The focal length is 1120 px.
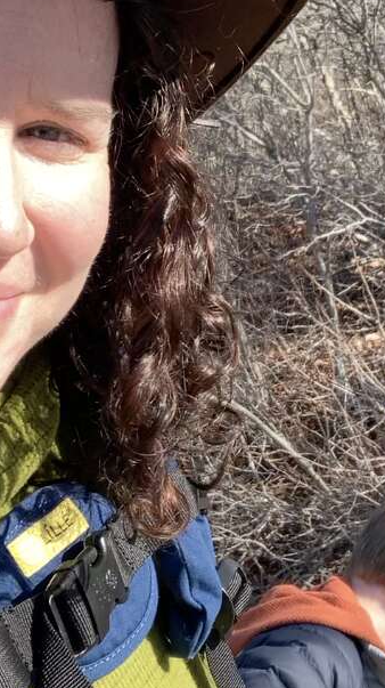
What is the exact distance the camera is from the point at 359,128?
298 inches

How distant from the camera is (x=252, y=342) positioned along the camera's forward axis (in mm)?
5756

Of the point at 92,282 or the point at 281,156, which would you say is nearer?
the point at 92,282

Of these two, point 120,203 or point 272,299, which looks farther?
point 272,299

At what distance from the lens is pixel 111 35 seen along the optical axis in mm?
1123

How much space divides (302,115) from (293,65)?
5.81ft

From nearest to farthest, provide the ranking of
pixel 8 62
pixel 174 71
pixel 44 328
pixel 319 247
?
pixel 8 62, pixel 44 328, pixel 174 71, pixel 319 247

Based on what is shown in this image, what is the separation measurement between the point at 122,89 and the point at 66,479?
1.52ft

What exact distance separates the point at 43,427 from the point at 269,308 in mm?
4762

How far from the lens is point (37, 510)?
1.18m

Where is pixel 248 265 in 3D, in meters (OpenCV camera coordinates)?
(0.31, -0.43, 6.13)

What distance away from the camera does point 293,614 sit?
2.39m

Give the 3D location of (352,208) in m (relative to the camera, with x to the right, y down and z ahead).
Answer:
(0.83, -0.70, 5.77)

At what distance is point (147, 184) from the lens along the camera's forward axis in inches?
55.2

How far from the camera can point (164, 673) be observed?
1.32 m

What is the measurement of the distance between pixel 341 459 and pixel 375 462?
1.08ft

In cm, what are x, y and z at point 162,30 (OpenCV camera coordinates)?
(-4, -37, 131)

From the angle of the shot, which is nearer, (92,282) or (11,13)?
(11,13)

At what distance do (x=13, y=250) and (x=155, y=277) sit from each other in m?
0.46

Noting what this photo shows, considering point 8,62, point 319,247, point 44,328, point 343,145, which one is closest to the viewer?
point 8,62

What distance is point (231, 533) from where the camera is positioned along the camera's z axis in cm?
532

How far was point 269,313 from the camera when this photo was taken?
6032 mm

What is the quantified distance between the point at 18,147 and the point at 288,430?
4.58m
